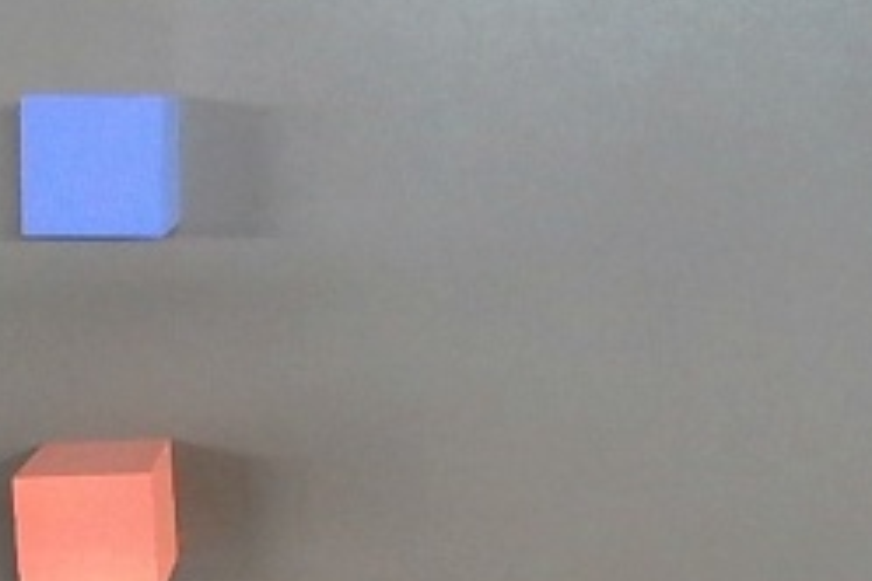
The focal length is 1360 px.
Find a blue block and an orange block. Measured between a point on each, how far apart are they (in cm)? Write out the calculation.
Blue block: pixel (96, 148), depth ≈ 57.3 cm
Orange block: pixel (96, 502), depth ≈ 60.0 cm
Difference across the image ≈ 15.4 cm
Depth difference = 60.0 − 57.3 = 2.7 cm
Total distance = √(difference across the image² + depth difference²) = √(15.4² + 2.7²) = 15.6 cm
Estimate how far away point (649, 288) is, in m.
0.64
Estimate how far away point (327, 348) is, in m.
0.65
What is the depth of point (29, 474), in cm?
60.6
